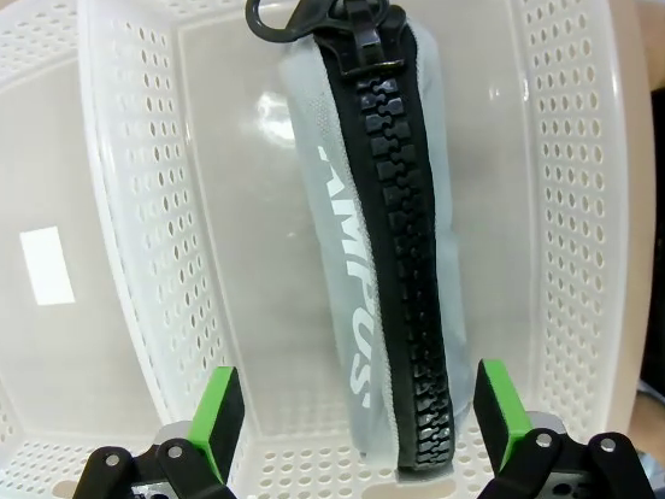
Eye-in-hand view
- Camera-to-point at (318, 469) range? Report lengths in centimetres. Reply in plain English.
- About 24.0 cm.
- How do the point at (184, 418) and the point at (146, 397) compare, which is closer to the camera? Reply in plain English.
- The point at (184, 418) is nearer.
- Quick one: depth of the point at (495, 62)? Report lengths in centimetres. Reply in plain English.
- Around 21.0 cm.
- The point at (378, 77) or the point at (162, 60), farther from camera? Reply in plain English.
- That's the point at (162, 60).
- depth from camera for the point at (629, 93)
Report lengths in centimetres. Reply in plain English.
- Roughly 21.1 cm.
